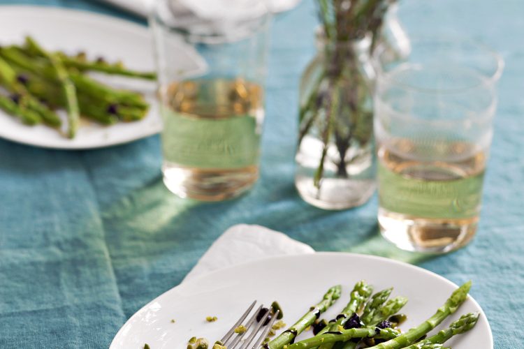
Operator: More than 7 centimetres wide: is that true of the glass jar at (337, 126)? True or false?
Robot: False.
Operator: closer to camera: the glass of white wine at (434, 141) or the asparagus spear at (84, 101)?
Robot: Should be the glass of white wine.
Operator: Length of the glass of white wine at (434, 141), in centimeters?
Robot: Estimated 12.6 centimetres.
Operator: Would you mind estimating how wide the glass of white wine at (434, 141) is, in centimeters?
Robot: Just about 6.7 centimetres.
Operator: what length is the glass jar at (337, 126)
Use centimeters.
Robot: 10.4 centimetres, roughly.
